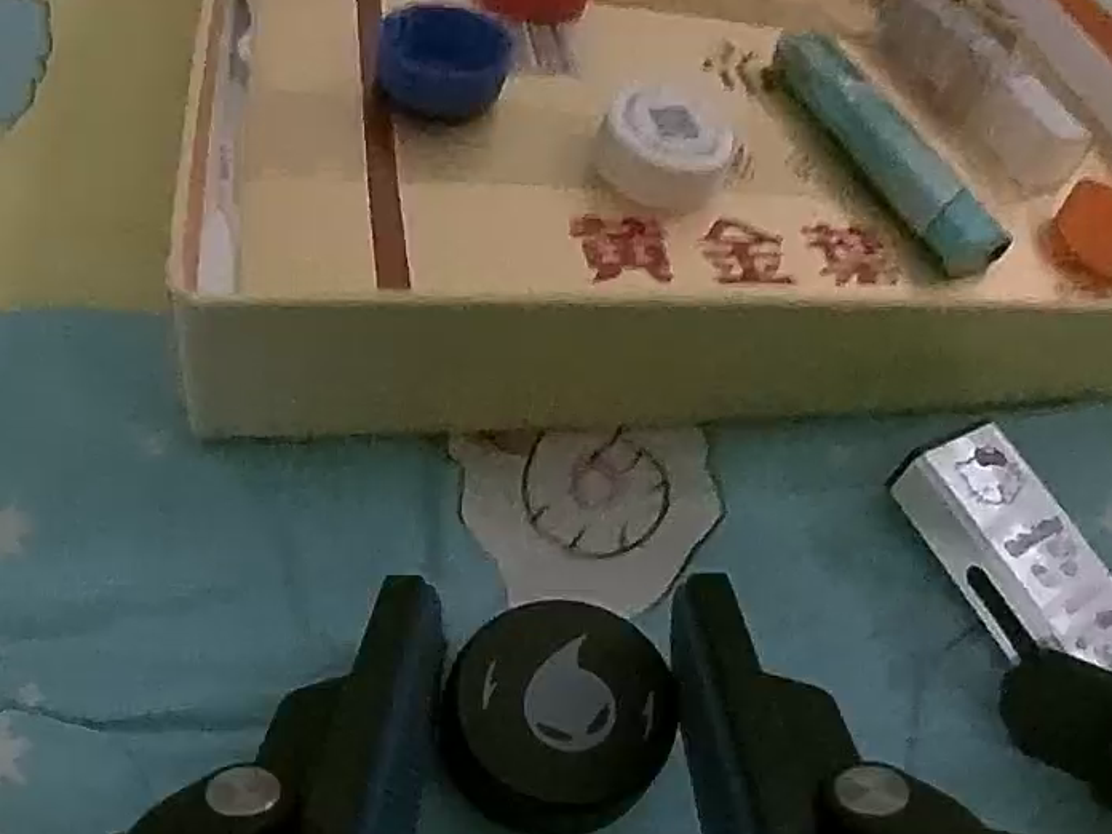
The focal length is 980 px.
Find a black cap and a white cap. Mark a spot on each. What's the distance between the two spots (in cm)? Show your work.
Black cap: pixel (558, 714), depth ≈ 11.7 cm
White cap: pixel (665, 146), depth ≈ 20.6 cm
Gap in the image plane ≈ 9.2 cm
Depth gap = 20.6 - 11.7 = 8.9 cm
Distance = √(gap in the image plane² + depth gap²) = √(9.2² + 8.9²) = 12.8 cm
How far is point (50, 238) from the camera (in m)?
0.17
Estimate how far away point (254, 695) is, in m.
0.12
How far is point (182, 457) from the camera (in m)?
0.15
